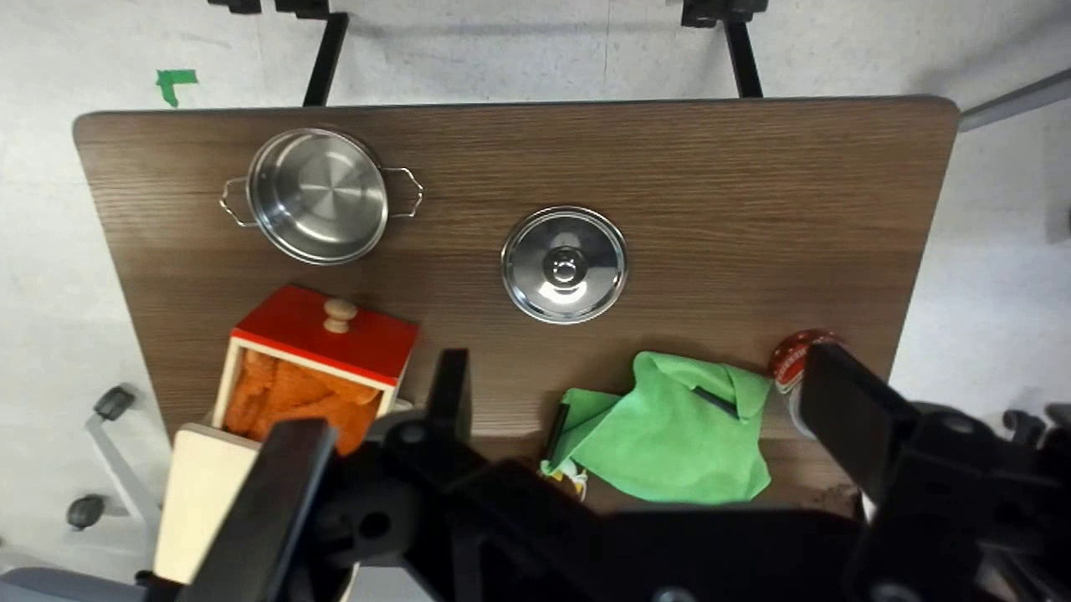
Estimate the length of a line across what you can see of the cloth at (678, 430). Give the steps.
Actual size ≈ 17.8 cm
Opposite edges: (564, 411), (759, 445)
Apparent size = √((759 - 564)² + (445 - 411)²) = 198 px
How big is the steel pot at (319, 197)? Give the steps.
Actual size ≈ 10.1 cm
Opposite edges: (279, 248), (351, 137)
Apparent size = √((351 - 279)² + (248 - 137)²) = 132 px
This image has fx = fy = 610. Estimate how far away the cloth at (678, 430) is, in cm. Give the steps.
Distance from the camera = focal length × actual size / apparent size = 610 × 17.8 / 198 = 54.8 cm
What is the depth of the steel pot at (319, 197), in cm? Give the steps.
Distance from the camera = focal length × actual size / apparent size = 610 × 10.1 / 132 = 46.7 cm
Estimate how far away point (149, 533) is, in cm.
173.3
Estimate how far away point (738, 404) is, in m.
0.53
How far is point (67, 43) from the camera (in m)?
1.22
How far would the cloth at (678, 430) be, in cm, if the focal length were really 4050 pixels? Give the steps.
Distance from the camera = focal length × actual size / apparent size = 4050 × 17.8 / 198 = 364.1 cm
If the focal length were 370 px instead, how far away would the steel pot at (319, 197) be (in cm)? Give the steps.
Distance from the camera = focal length × actual size / apparent size = 370 × 10.1 / 132 = 28.3 cm
